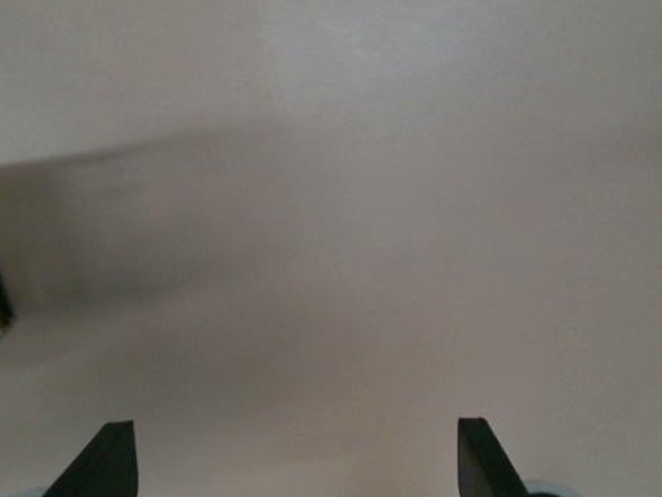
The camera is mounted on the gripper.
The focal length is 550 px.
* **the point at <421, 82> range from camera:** 52.0 centimetres.
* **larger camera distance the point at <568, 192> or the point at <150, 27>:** The point at <568, 192>.
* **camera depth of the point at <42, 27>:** 48.0 centimetres.
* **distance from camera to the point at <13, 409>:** 58.6 centimetres.
